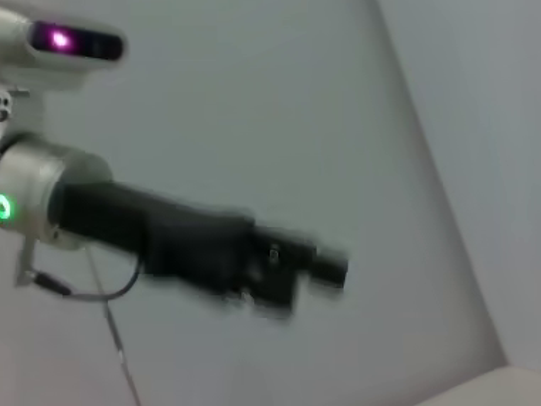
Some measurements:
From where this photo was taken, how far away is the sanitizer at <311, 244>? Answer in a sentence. This photo doesn't show any sanitizer.
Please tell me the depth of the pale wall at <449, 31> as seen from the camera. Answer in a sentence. In this image, the depth of the pale wall at <449, 31> is roughly 0.850 meters.
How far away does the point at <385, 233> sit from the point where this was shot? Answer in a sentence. The depth at the point at <385, 233> is 0.946 meters.
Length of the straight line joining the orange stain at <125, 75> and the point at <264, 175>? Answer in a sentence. No orange stain in view, so I can't say.
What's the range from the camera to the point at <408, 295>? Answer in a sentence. The depth at the point at <408, 295> is 0.945 meters.
